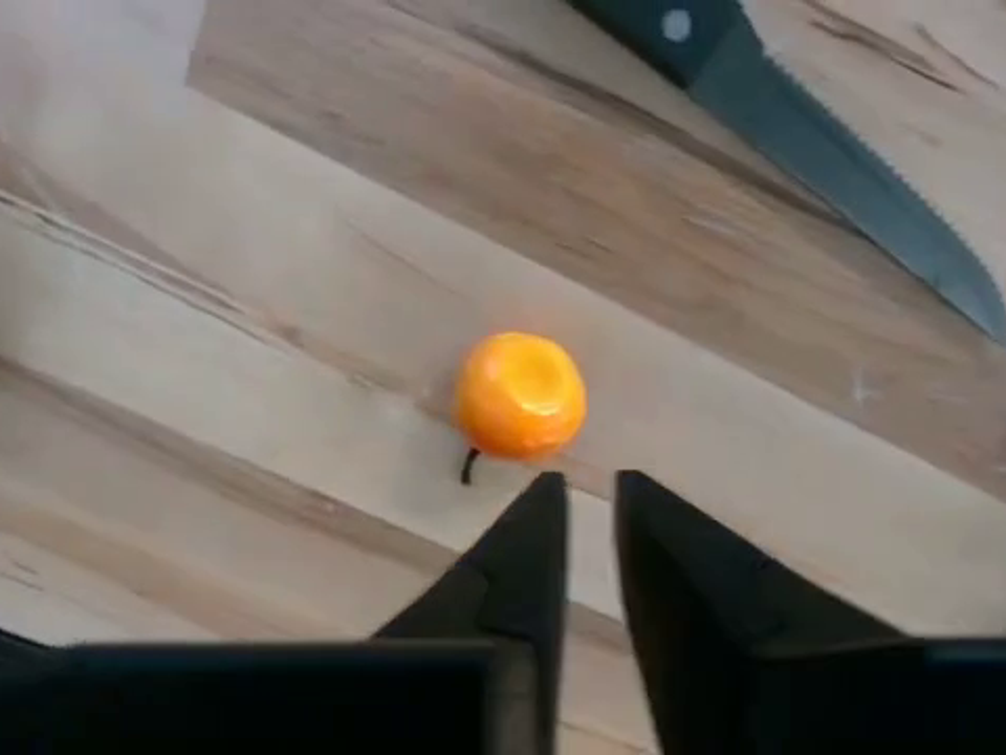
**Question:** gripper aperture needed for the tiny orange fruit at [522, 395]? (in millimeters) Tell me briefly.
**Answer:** Width-wise, the tiny orange fruit at [522, 395] comes in at 32 mm.

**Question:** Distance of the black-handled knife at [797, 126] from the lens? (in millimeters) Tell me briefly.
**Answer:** The camera is separated from the black-handled knife at [797, 126] by 152 mm.

